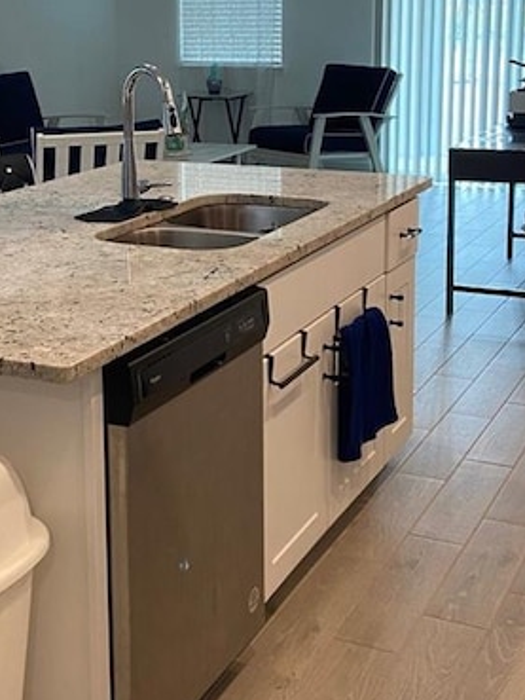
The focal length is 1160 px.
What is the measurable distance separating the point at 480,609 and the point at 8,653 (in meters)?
1.30

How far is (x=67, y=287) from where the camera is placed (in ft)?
7.00

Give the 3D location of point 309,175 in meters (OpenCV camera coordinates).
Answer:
(0.14, -0.51, 3.39)

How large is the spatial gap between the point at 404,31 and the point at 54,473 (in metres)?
6.82

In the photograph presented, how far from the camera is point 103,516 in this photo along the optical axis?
1852mm

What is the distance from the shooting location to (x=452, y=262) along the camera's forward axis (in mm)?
5129

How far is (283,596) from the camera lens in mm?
2757

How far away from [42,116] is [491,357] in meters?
4.39

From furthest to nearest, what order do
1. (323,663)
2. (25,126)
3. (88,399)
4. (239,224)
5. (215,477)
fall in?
(25,126)
(239,224)
(323,663)
(215,477)
(88,399)

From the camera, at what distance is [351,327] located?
2768 mm

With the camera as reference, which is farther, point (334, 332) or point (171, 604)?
point (334, 332)

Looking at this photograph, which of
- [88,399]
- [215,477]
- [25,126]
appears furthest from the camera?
[25,126]

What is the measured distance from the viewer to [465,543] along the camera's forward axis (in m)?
3.04

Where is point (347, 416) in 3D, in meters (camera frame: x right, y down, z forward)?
(0.19, 0.15, 2.77)

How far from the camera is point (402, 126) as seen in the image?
8.28 metres

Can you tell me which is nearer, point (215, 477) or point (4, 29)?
point (215, 477)

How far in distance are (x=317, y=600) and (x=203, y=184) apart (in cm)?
117

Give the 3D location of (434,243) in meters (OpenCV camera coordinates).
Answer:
(0.92, -0.58, 6.35)

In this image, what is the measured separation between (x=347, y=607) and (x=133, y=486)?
100cm

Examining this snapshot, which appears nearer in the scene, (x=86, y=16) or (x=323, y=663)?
(x=323, y=663)

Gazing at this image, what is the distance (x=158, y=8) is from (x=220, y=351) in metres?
7.18

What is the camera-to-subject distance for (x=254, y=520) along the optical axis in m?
2.32

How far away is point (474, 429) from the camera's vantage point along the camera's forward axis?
12.4 ft
